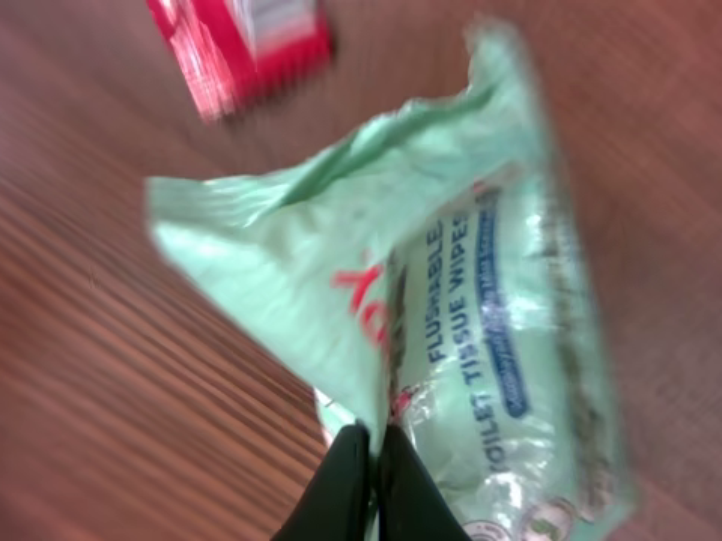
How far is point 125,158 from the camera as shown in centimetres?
12.7

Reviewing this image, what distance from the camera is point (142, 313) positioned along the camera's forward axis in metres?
0.142

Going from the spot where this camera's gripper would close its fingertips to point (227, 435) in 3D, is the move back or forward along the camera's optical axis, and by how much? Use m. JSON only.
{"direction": "forward", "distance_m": 0.057}

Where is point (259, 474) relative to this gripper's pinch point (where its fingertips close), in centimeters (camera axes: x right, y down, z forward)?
(-3.4, 3.0, 6.0)

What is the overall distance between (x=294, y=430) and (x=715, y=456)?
0.119 m

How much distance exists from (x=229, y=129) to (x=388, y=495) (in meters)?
0.092

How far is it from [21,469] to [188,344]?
0.086 m

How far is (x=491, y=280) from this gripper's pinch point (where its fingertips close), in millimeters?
40

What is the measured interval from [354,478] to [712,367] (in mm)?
106

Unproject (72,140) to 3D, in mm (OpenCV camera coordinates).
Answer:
(-75, -34, 128)

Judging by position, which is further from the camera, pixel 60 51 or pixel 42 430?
pixel 42 430

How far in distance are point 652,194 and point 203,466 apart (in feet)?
0.492

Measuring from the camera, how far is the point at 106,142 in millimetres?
127

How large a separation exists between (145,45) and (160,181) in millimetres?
32

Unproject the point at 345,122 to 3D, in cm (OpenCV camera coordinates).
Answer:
(-0.4, -3.5, 11.7)

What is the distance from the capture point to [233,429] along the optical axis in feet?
0.493

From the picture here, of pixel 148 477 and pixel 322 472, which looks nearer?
pixel 322 472

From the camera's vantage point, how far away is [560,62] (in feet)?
0.345

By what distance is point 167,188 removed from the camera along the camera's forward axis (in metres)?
0.128

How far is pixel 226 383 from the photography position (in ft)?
0.477

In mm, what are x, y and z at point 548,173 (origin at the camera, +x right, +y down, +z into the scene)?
(44, -23, 112)

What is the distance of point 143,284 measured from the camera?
139 mm

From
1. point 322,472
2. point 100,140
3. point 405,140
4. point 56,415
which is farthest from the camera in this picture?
point 56,415

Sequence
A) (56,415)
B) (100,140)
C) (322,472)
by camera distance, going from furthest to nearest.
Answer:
(56,415), (100,140), (322,472)

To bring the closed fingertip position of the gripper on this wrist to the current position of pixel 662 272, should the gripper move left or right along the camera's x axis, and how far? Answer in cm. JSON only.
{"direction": "right", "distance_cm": 7.2}

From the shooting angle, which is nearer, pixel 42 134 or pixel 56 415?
pixel 42 134

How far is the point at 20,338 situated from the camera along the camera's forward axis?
0.151m
